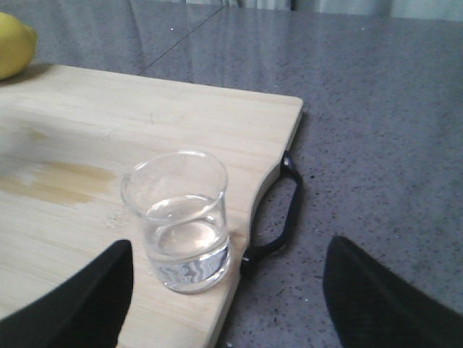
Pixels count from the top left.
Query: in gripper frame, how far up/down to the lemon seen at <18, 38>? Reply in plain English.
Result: The TCP, moving up or down in the gripper's frame to center on the lemon seen at <18, 38>, needs to go 6.5 centimetres up.
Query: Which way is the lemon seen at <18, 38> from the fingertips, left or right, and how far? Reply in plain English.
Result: The left-right offset of the lemon seen at <18, 38> with respect to the end effector is 22.1 centimetres to the left.
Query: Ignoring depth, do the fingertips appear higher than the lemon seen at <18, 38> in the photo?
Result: No.
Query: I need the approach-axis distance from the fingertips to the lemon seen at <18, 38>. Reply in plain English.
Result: The lemon seen at <18, 38> lies ahead of the gripper tips, along the gripper axis, by 29.9 centimetres.
